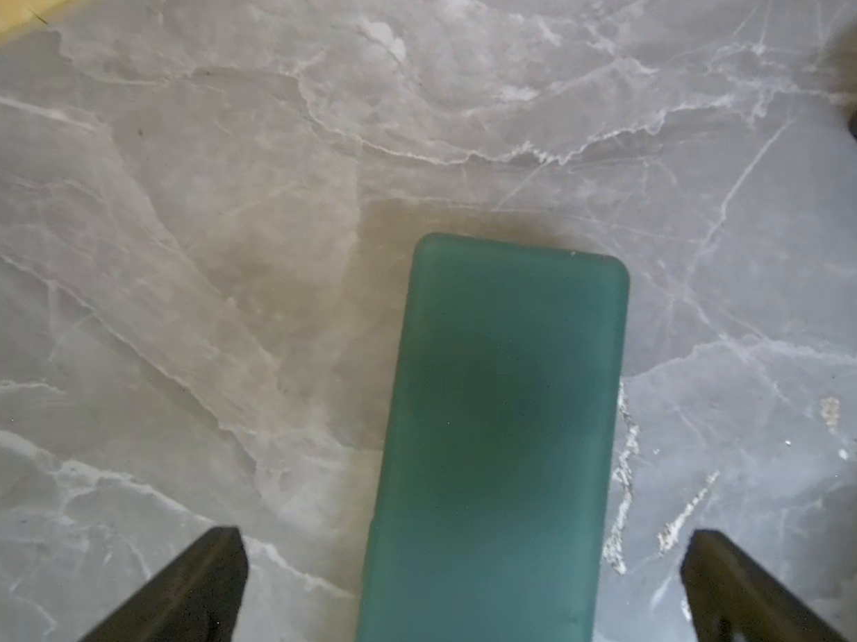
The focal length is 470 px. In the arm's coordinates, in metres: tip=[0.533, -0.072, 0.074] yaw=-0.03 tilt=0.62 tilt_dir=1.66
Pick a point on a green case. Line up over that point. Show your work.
Green case: pixel (500, 465)
Where the gripper would land: (468, 494)
Gap right in the image: about 0.010 m
Gap up in the image: about 0.008 m
Image right, in the arm's axes = (cos(yaw), sin(yaw)) = (cos(-0.03), sin(-0.03)) = (1.000, -0.030)
Image up, in the arm's axes = (-sin(yaw), cos(yaw)) = (0.030, 1.000)
Move = gap right * image right + gap up * image up = 0.010 * (1.000, -0.030) + 0.008 * (0.030, 1.000) = (0.010, 0.008) m
Target = tip + move = (0.533, -0.072) + (0.010, 0.008) = (0.543, -0.064) m
Length of the move = sqrt(0.010^2 + 0.008^2) = 0.013 m
Lined up already (within 0.02 m)? 0.013 < 0.02, so yes
